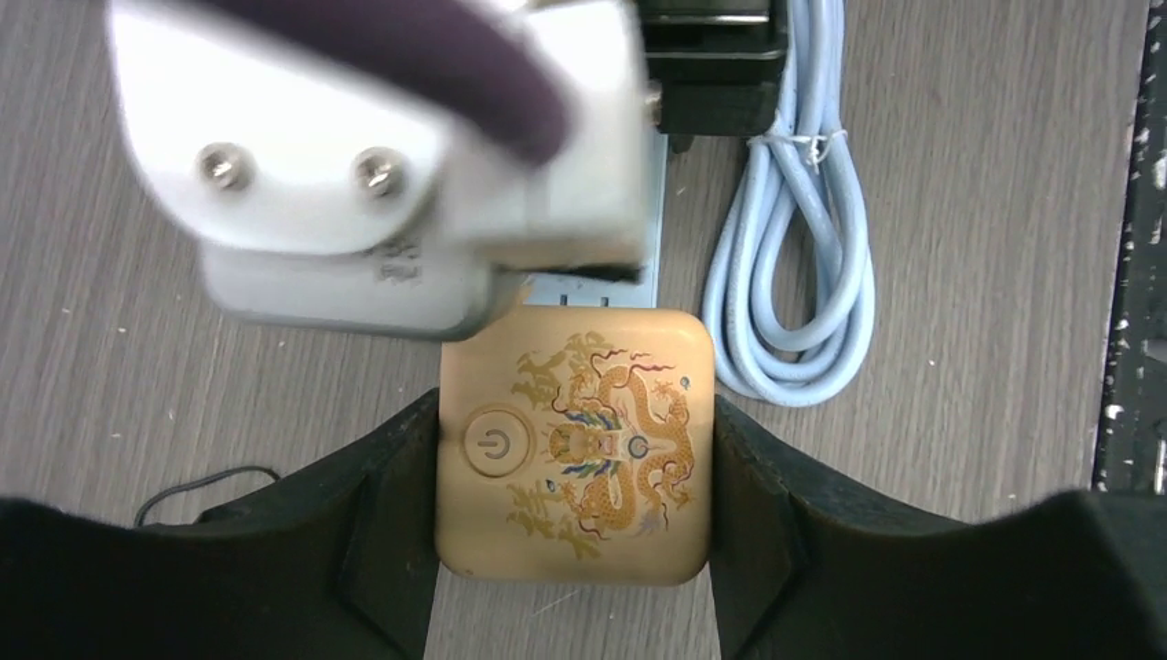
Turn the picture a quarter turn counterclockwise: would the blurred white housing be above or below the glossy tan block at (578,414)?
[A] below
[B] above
A
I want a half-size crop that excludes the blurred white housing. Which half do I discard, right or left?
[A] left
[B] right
A
